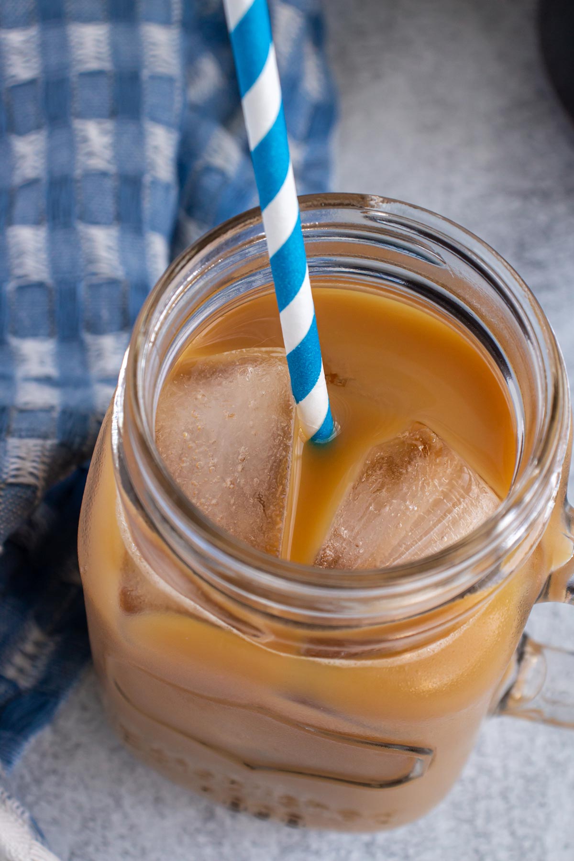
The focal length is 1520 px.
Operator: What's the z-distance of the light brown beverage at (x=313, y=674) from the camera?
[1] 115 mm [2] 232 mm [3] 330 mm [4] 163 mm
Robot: 2
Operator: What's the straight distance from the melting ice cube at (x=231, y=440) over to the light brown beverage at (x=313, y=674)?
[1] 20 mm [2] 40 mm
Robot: 2
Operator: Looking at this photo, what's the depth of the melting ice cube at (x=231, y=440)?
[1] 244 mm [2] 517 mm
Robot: 1
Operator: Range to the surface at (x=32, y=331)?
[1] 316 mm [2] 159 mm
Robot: 1
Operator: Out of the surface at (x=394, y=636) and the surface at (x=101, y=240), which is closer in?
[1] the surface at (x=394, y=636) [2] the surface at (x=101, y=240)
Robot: 1
